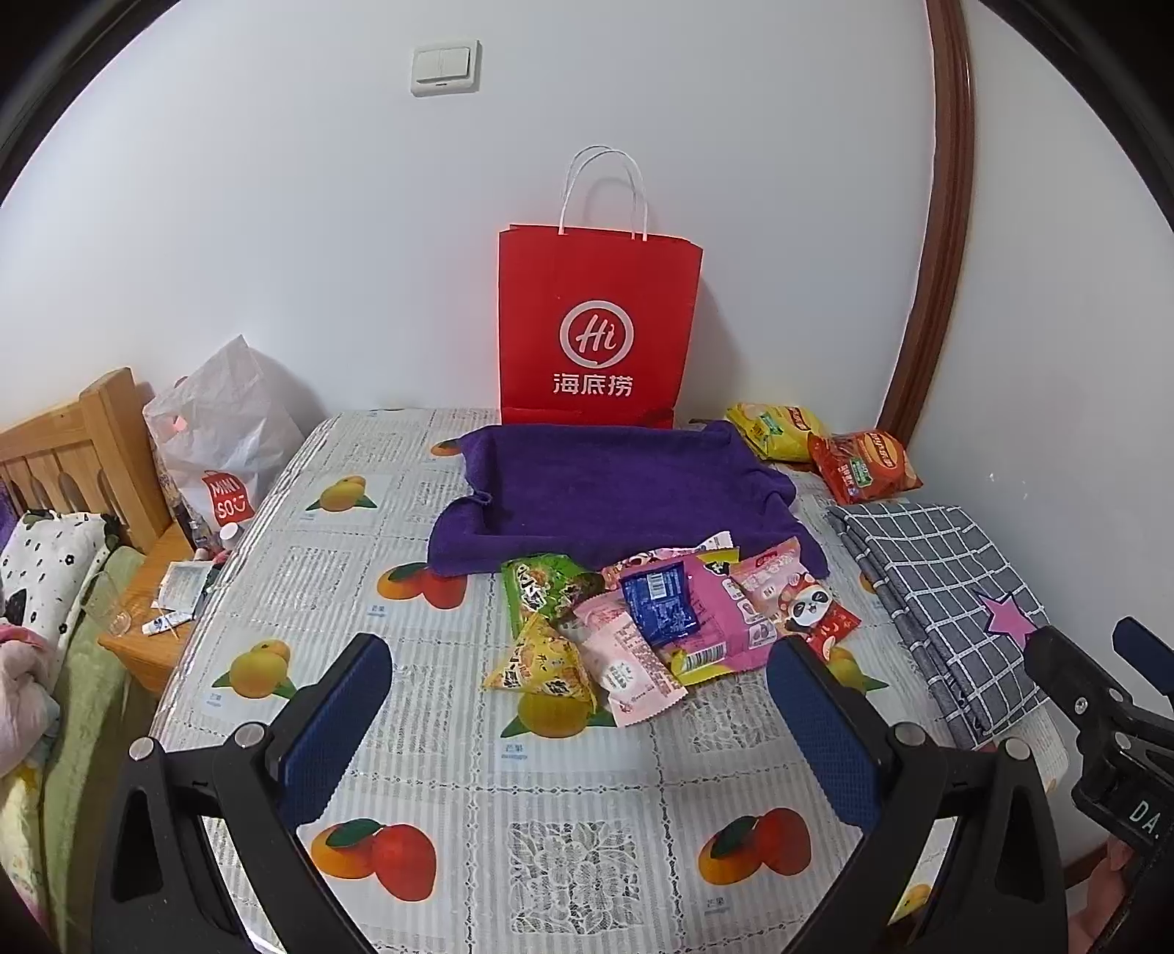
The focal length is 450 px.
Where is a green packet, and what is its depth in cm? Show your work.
Pixel: (544, 584)
Edge pixels: (539, 554), (561, 617)
Size in the image = √((561 − 539)² + (617 − 554)²) = 67 px
True size ≈ 5.4 cm
Depth = focal length × true size / size in the image = 450 × 5.4 / 67 = 36.3 cm
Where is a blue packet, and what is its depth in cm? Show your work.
Pixel: (658, 594)
Edge pixels: (650, 569), (672, 640)
Size in the image = √((672 − 650)² + (640 − 569)²) = 74 px
True size ≈ 5.9 cm
Depth = focal length × true size / size in the image = 450 × 5.9 / 74 = 35.9 cm
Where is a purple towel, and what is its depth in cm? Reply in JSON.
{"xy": [593, 494], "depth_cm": 49.7}
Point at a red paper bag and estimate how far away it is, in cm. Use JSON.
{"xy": [593, 306], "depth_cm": 46.8}
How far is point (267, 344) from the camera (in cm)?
55.3
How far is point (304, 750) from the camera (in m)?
0.063
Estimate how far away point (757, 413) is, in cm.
59.6
